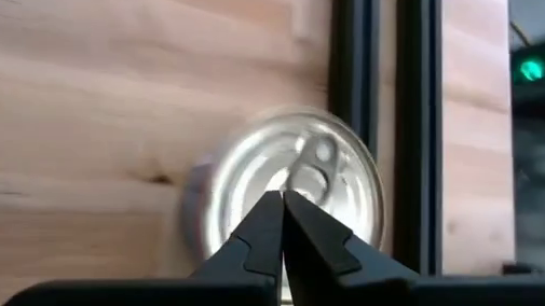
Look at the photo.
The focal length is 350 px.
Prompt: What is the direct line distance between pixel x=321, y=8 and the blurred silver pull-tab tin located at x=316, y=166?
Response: The Euclidean distance from pixel x=321, y=8 to the blurred silver pull-tab tin located at x=316, y=166 measures 11.5 cm.

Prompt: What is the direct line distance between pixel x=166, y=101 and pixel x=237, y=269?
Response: The Euclidean distance from pixel x=166, y=101 to pixel x=237, y=269 measures 11.8 cm.

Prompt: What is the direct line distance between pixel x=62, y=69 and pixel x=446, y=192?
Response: The Euclidean distance from pixel x=62, y=69 to pixel x=446, y=192 measures 24.4 cm.

